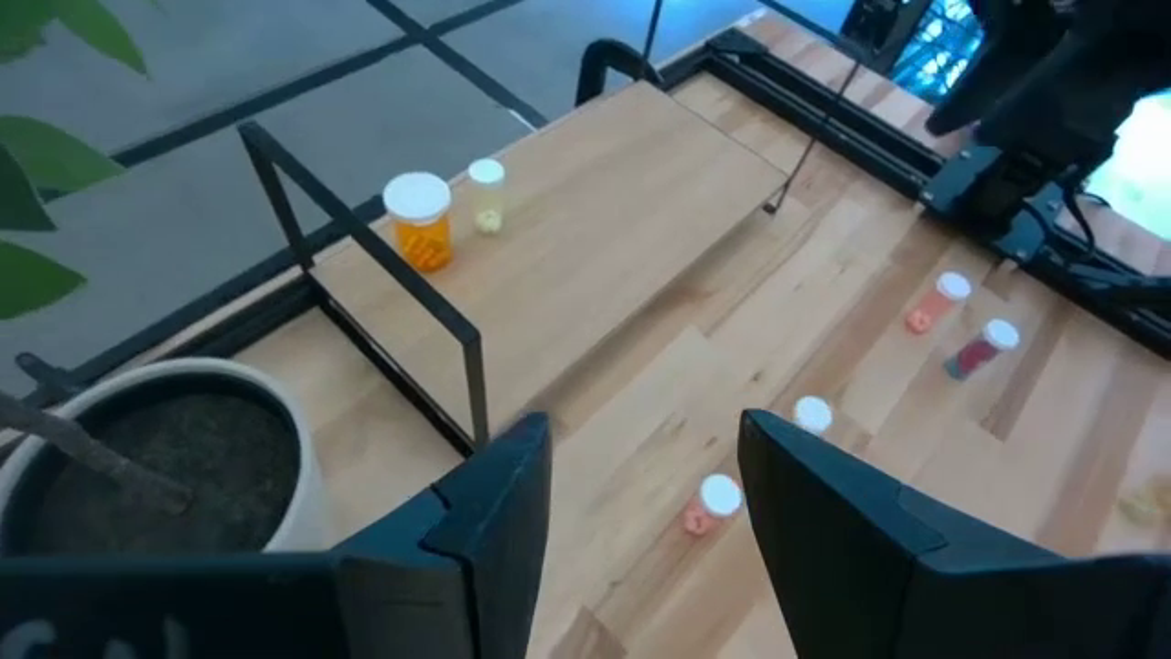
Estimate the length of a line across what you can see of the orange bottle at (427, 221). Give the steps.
True size ≈ 3.9 cm
Endpoints: (395, 223), (449, 221)
Apparent size = sqrt((449 - 395)^2 + (223 - 221)^2) = 54 px
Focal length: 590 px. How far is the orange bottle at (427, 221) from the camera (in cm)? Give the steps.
Depth = focal length * true size / apparent size = 590 * 3.9 / 54 = 42.6 cm
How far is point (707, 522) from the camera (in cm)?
43.2
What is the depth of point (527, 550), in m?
0.084
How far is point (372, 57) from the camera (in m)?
2.028
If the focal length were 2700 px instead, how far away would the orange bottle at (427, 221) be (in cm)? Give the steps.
Depth = focal length * true size / apparent size = 2700 * 3.9 / 54 = 195.0 cm
